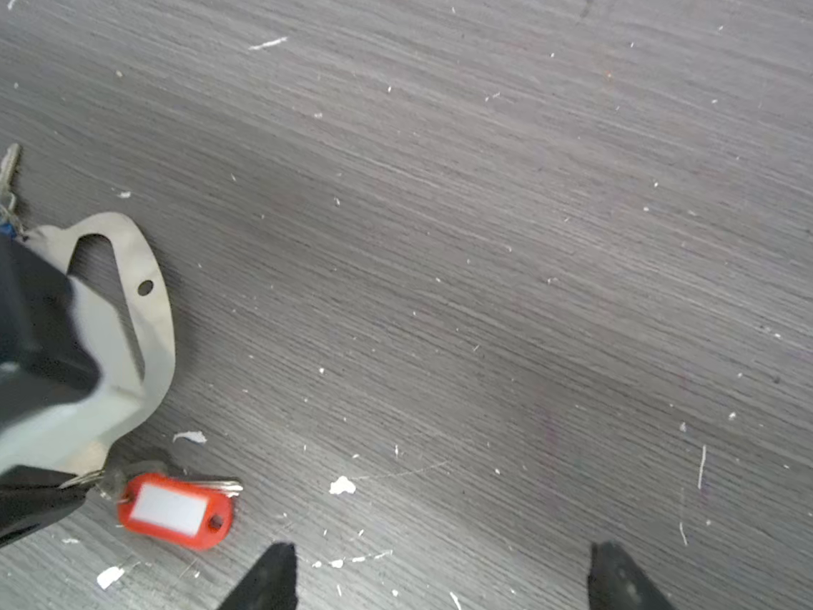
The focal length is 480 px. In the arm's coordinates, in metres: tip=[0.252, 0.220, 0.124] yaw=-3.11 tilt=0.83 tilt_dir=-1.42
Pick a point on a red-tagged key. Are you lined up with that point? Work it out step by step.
Red-tagged key: pixel (169, 509)
Going straight down, the gripper lands at: (475, 521)
Error right in the picture ≈ -0.130 m
Error up in the picture ≈ 0.005 m
Picture right, in the arm's axes = (cos(yaw), sin(yaw)) = (cos(-3.11), sin(-3.11)) = (-1.000, -0.032)
Picture up, in the arm's axes = (-sin(yaw), cos(yaw)) = (0.032, -1.000)
Move = error right · picture right + error up · picture up = -0.130 · (-1.000, -0.032) + 0.005 · (0.032, -1.000) = (0.130, -0.001) m
Goal = tip + move = (0.252, 0.220) + (0.130, -0.001) = (0.382, 0.219) m
Length of the move = √(0.130² + (-0.001)²) = 0.130 m
Lined up (within 0.02 m)? 0.130 ≥ 0.02, so no
